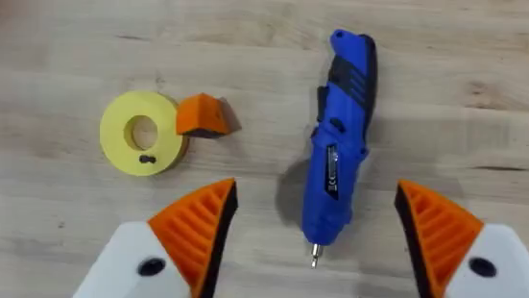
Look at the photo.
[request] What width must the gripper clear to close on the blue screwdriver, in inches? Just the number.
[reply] 2.2
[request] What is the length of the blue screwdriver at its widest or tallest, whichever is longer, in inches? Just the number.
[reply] 7.8
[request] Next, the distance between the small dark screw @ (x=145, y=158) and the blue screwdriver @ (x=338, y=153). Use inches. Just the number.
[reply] 7.8
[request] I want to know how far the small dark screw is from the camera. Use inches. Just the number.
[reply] 14.1
